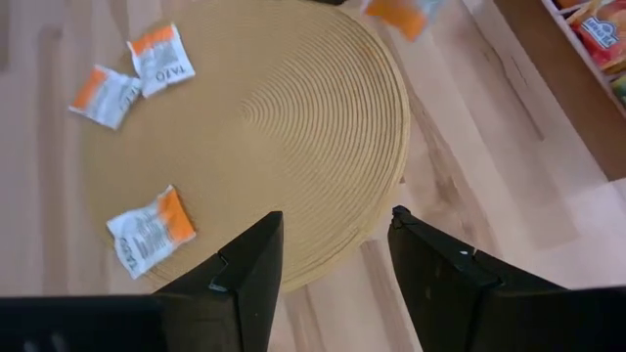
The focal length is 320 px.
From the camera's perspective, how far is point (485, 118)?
0.324m

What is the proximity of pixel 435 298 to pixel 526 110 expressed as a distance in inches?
12.85

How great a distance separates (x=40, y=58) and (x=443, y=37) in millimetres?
500

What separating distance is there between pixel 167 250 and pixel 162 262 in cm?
1.2

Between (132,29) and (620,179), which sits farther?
(132,29)

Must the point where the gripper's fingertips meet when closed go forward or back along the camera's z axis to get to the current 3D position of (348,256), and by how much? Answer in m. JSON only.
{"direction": "forward", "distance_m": 0.187}

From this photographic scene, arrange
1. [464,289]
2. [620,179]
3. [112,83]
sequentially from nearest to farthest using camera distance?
1. [464,289]
2. [620,179]
3. [112,83]

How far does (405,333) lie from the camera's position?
0.893 feet

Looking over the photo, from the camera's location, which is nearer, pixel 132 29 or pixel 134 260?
pixel 134 260

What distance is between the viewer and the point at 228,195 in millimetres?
323

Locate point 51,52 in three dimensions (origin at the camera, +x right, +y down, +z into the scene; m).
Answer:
(-0.336, -0.156, 0.406)

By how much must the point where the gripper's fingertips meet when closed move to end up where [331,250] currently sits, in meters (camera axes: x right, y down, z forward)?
(0.008, 0.054, 0.189)

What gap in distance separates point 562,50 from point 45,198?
0.552 m

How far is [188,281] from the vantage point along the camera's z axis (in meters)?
0.062

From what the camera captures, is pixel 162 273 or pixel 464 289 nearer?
pixel 464 289

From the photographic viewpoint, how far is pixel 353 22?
37.2cm

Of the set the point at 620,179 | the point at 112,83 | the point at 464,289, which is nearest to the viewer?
the point at 464,289

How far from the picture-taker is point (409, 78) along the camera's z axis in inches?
13.60

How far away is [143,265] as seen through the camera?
308 mm

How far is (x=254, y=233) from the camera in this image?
3.41 inches

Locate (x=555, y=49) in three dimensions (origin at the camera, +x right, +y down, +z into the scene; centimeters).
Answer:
(23.8, -12.1, 30.8)

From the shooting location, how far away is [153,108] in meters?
0.363

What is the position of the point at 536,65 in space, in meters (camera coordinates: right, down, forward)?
(0.238, -0.115, 0.334)

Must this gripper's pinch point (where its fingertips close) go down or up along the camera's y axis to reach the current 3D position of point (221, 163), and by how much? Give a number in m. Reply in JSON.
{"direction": "up", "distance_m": 0.029}

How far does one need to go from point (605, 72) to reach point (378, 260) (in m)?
0.260

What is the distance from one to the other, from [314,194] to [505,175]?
185 millimetres

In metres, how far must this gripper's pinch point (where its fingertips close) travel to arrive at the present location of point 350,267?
0.198
